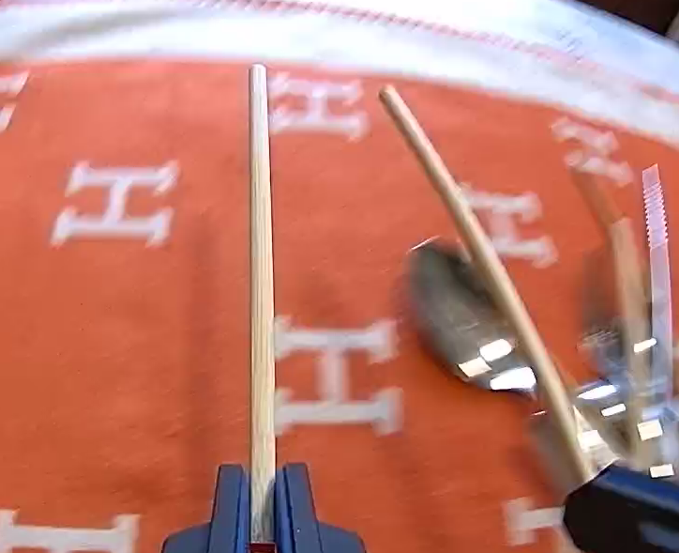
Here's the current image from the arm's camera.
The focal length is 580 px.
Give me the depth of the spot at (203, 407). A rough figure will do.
19 cm
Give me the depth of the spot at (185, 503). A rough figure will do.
17 cm
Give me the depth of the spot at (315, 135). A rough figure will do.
28 cm
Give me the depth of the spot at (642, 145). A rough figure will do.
36 cm
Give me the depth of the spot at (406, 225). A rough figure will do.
25 cm
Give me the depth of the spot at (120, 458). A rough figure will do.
17 cm
